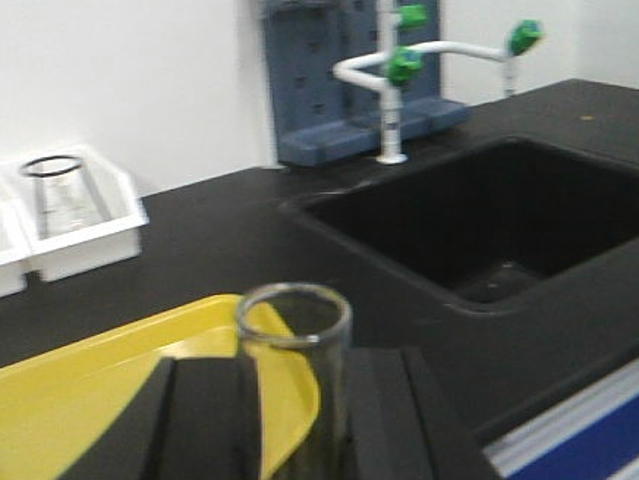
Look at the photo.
Tell me the distance from the viewpoint to pixel (x=97, y=358). Roughly is fine.
Answer:
75 cm
Okay, pixel (x=283, y=466) versus the tray at (x=38, y=417): which one's closer to the camera?
Answer:
pixel (x=283, y=466)
How far from pixel (x=340, y=190) is pixel (x=56, y=433)? Roughly is fine.
Answer:
64 cm
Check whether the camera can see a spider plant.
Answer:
nope
